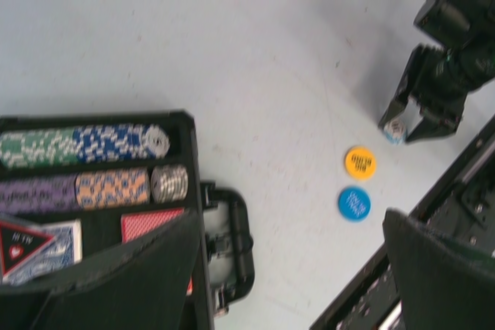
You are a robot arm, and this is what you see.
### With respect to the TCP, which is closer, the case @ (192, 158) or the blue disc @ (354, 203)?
the case

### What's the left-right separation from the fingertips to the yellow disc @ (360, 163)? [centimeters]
right: 10.4 centimetres

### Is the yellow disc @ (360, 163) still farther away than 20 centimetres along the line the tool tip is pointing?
yes

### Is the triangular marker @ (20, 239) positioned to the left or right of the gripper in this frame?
left

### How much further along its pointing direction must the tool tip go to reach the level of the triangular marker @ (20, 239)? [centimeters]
6.8 centimetres

